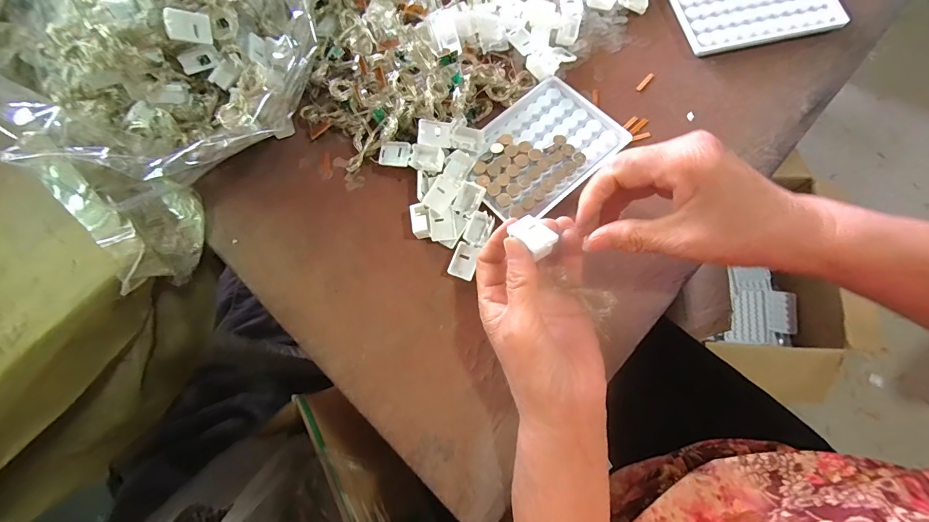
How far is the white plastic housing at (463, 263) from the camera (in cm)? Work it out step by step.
Endpoints: (471, 245), (457, 278)
Real size ~ 2.8 cm
Size in pixels = sqrt((471 - 457)**2 + (278 - 245)**2) = 36 px
Focal length ~ 400 px
Distance = focal length * real size / size in pixels = 400 * 2.8 / 36 = 31.1 cm
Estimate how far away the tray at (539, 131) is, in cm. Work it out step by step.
Endpoints: (484, 202), (597, 106)
Real size ~ 12.3 cm
Size in pixels = sqrt((597 - 484)**2 + (202 - 106)**2) = 148 px
Distance = focal length * real size / size in pixels = 400 * 12.3 / 148 = 33.2 cm
